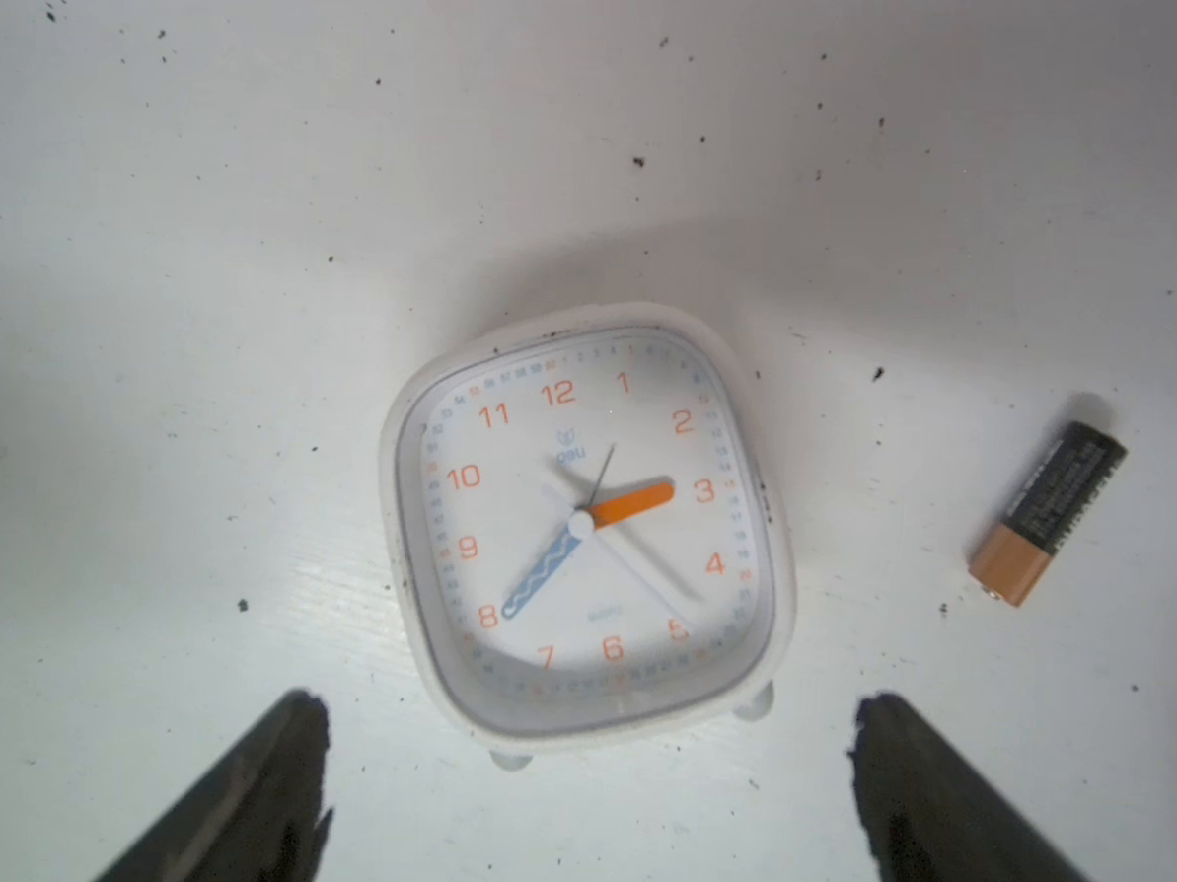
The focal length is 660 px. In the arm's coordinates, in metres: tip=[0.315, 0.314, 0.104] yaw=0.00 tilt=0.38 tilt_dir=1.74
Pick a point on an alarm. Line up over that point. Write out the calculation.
Alarm: pixel (588, 527)
Going straight down, the gripper lands at: (598, 559)
Error right in the image: about -0.003 m
Error up in the image: about 0.008 m
Image right, in the arm's axes = (cos(yaw), sin(yaw)) = (cos(0.00), sin(0.00)) = (1.000, 0.000)
Image up, in the arm's axes = (-sin(yaw), cos(yaw)) = (0.000, 1.000)
Move = error right * image right + error up * image up = -0.003 * (1.000, 0.000) + 0.008 * (0.000, 1.000) = (-0.003, 0.008) m
Target = tip + move = (0.315, 0.314) + (-0.003, 0.008) = (0.312, 0.322) m
Length of the move = sqrt((-0.003)^2 + 0.008^2) = 0.009 m
Lined up already (within 0.02 m)? 0.009 < 0.02, so yes
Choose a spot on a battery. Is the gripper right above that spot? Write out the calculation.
Battery: pixel (1049, 515)
Going straight down, the gripper lands at: (598, 559)
Error right in the image: about 0.115 m
Error up in the image: about 0.006 m
Image right, in the arm's axes = (cos(yaw), sin(yaw)) = (cos(0.00), sin(0.00)) = (1.000, 0.000)
Image up, in the arm's axes = (-sin(yaw), cos(yaw)) = (0.000, 1.000)
Move = error right * image right + error up * image up = 0.115 * (1.000, 0.000) + 0.006 * (0.000, 1.000) = (0.115, 0.006) m
Target = tip + move = (0.315, 0.314) + (0.115, 0.006) = (0.430, 0.320) m
Length of the move = sqrt(0.115^2 + 0.006^2) = 0.115 m
Lined up (within 0.02 m)? 0.115 >= 0.02, so no
